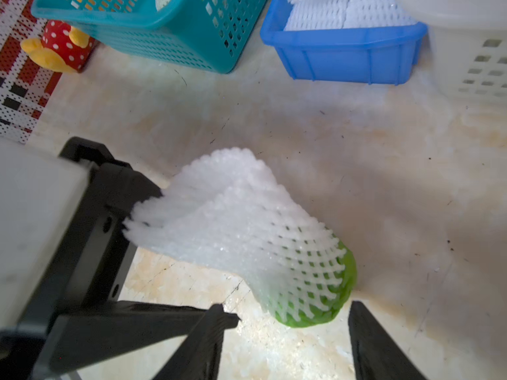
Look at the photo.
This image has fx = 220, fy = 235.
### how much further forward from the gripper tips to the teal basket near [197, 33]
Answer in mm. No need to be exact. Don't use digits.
one hundred ninety-nine millimetres

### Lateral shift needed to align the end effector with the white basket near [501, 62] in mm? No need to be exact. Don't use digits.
right one hundred thirty millimetres

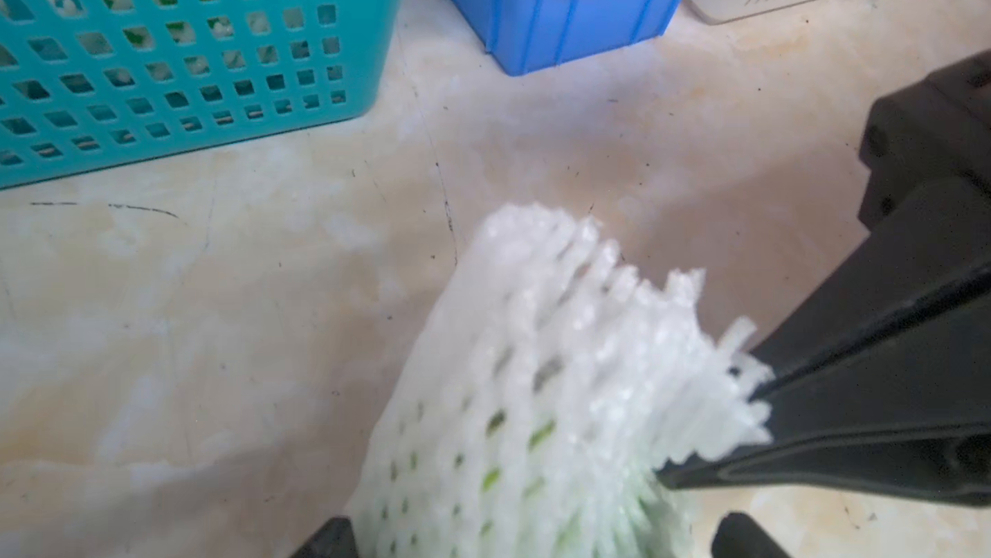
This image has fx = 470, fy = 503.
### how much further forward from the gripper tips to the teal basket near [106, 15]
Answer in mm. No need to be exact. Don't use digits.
seventy-eight millimetres

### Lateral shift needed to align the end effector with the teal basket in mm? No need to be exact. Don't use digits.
left one hundred fourteen millimetres

